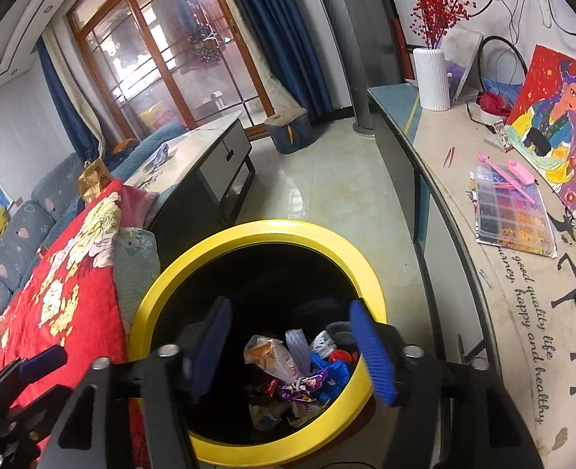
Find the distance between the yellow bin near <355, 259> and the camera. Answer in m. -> It's 0.222 metres away.
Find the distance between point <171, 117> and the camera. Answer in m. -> It's 2.096 metres away.
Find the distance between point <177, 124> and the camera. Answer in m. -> It's 1.926 metres away.
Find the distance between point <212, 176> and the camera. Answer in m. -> It's 1.038 metres away.
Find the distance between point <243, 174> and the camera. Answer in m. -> It's 1.381 metres away.
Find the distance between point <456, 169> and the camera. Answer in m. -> It's 0.364 metres away.
